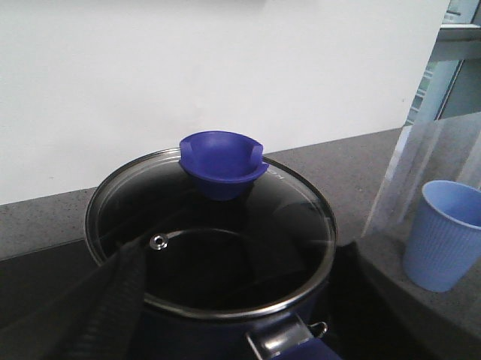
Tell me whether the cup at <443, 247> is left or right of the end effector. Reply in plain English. The cup at <443, 247> is positioned to the gripper's right.
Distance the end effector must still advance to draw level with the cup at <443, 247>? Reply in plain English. Projected onto the approach axis, the distance from the fingertips to the cup at <443, 247> comes to 22.3 centimetres.
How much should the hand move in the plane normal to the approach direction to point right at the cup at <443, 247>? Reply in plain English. The in-plane displacement from the gripper axis to the cup at <443, 247> amounts to 20.7 centimetres right and 13.8 centimetres down.
